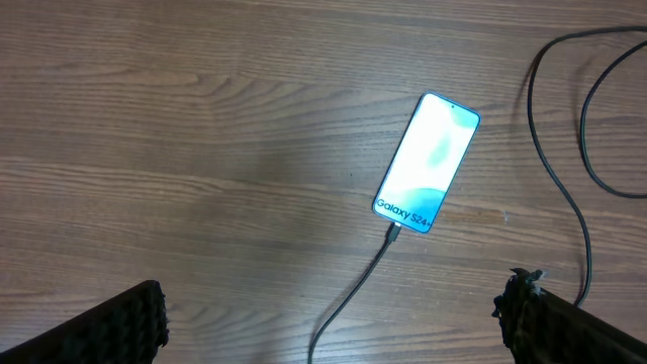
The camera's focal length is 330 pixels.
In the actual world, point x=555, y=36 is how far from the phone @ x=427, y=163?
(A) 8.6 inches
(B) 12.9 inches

A

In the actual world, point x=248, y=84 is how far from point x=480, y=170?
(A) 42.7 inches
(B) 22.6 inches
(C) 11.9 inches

C

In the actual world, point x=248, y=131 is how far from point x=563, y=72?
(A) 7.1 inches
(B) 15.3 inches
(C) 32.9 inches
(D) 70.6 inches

B

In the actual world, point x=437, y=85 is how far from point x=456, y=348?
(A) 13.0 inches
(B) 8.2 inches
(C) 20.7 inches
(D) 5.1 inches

A

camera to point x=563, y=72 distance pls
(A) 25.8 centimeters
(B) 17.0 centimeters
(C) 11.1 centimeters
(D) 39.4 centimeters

D

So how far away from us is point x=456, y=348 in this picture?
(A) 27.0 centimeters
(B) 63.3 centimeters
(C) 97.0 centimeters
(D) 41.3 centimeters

D

